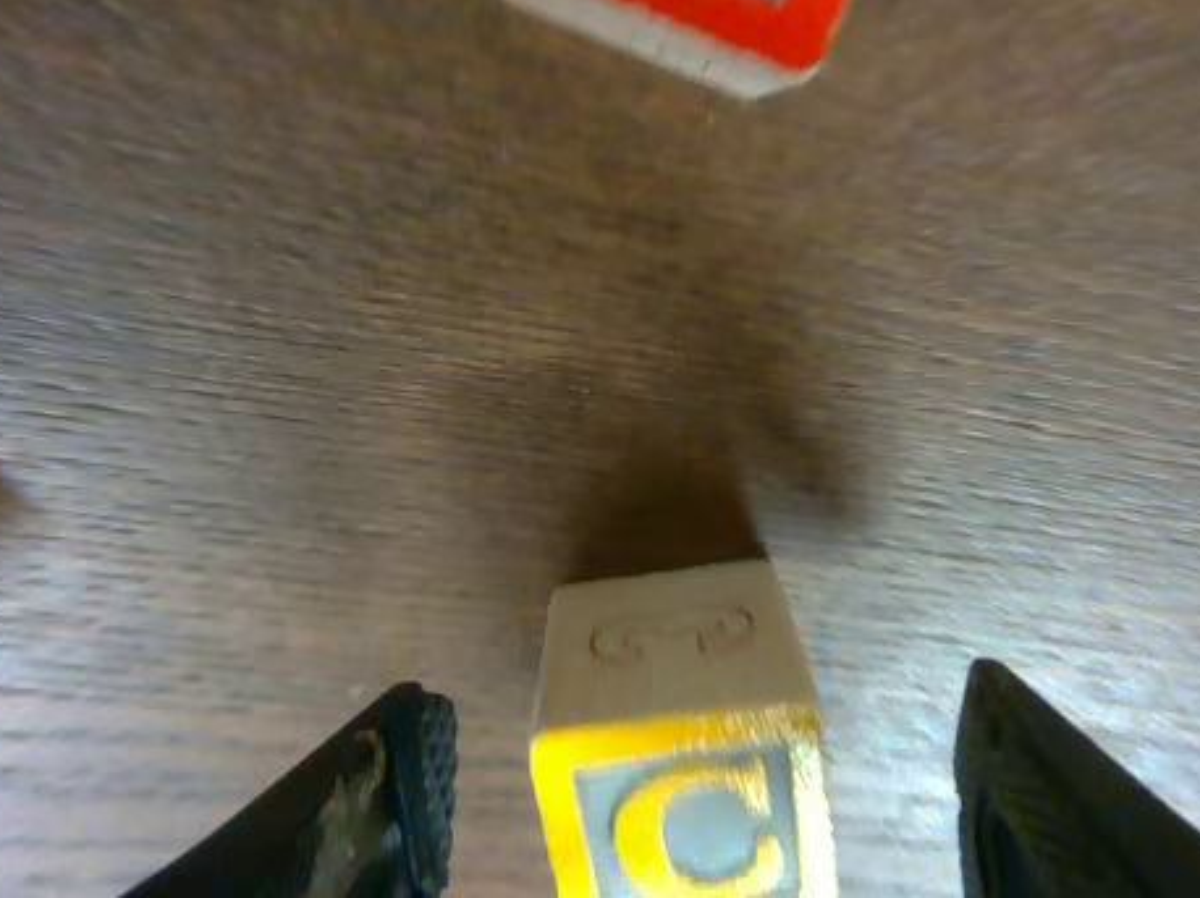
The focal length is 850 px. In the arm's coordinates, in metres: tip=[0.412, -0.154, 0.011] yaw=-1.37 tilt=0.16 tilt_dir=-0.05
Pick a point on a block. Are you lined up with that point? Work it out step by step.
Block: at (677, 763)
Spot straight below the gripper: (667, 729)
Gap right in the picture ≈ 0.000 m
Gap up in the picture ≈ 0.002 m
Picture right, in the arm's axes = (cos(yaw), sin(yaw)) = (cos(-1.37), sin(-1.37)) = (0.199, -0.980)
Picture up, in the arm's axes = (-sin(yaw), cos(yaw)) = (0.980, 0.199)
Move = gap right × picture right + gap up × picture up = 0.000 × (0.199, -0.980) + 0.002 × (0.980, 0.199) = (0.002, 0.000) m
Goal = tip + move = (0.412, -0.154) + (0.002, 0.000) = (0.414, -0.154) m
Length of the move = √(0.002² + 0.000²) = 0.002 m
Lined up (within 0.02 m)? 0.002 < 0.02, so yes
